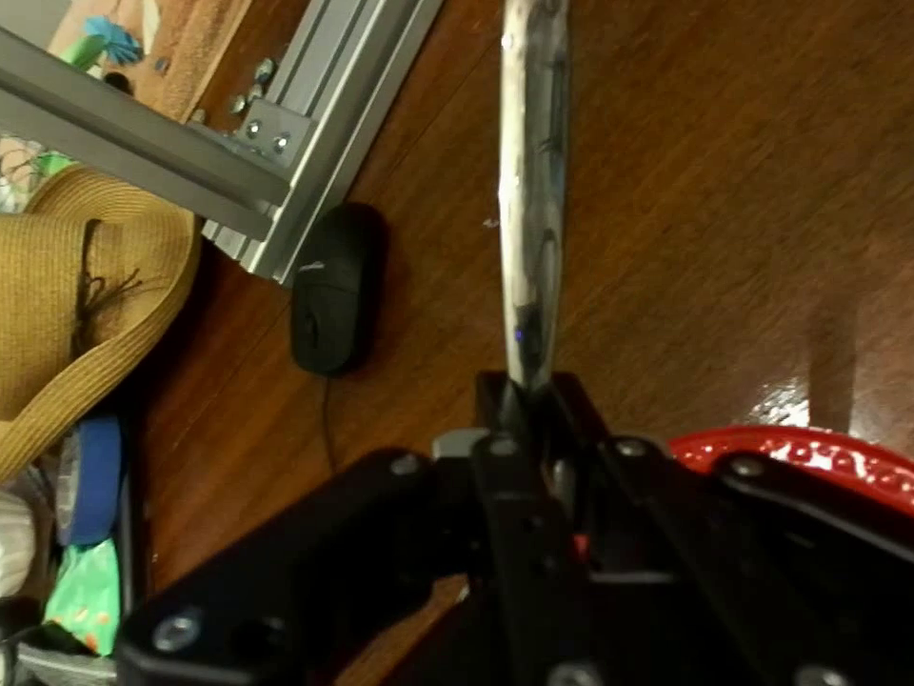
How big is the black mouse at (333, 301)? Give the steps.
Real size: about 10.3 cm
Edges: (325, 375), (346, 203)
Size in the image = sqrt((346 - 325)^2 + (375 - 203)^2) = 173 px
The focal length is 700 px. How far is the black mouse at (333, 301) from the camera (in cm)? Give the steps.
Depth = focal length * real size / size in the image = 700 * 10.3 / 173 = 41.7 cm
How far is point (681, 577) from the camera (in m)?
0.091
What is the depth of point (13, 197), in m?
0.683
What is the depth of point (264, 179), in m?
0.404
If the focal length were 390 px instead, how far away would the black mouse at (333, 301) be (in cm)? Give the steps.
Depth = focal length * real size / size in the image = 390 * 10.3 / 173 = 23.2 cm
